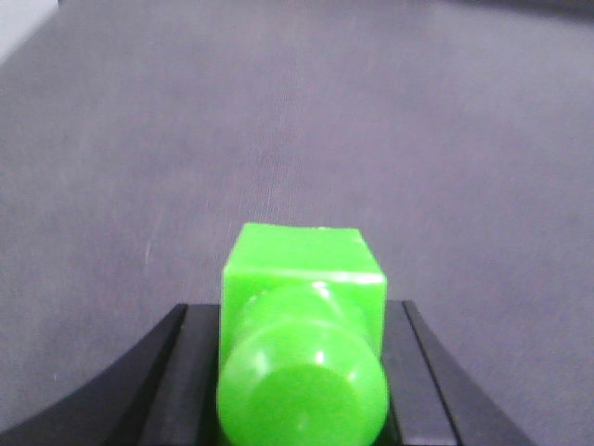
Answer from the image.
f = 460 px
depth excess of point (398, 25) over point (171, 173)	27.3 centimeters.
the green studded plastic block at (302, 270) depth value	9.3 centimeters.
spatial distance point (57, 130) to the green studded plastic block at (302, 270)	42.8 centimeters.
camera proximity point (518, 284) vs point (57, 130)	Point (518, 284).
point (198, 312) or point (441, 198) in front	Point (198, 312).
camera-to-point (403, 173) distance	45.8 centimeters.
